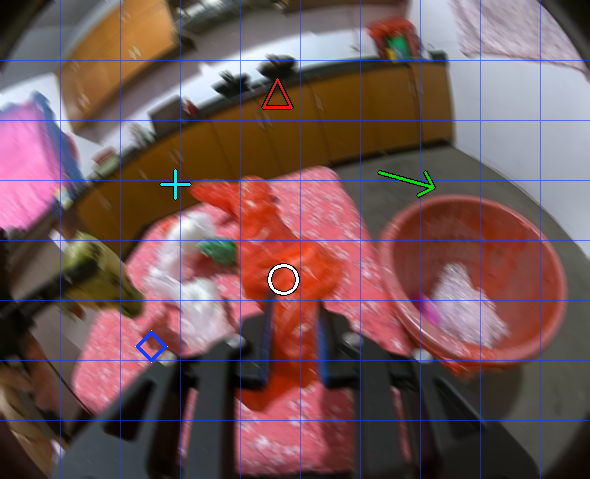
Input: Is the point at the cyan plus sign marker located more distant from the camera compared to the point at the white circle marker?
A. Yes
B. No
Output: A.
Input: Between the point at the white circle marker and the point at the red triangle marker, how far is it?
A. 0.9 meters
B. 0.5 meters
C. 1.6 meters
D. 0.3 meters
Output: C.
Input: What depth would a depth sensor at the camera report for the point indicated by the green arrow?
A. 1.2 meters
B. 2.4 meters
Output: A.
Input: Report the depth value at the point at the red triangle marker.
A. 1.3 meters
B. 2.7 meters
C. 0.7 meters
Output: A.
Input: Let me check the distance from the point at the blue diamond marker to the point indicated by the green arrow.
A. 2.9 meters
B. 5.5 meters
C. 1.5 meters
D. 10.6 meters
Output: C.
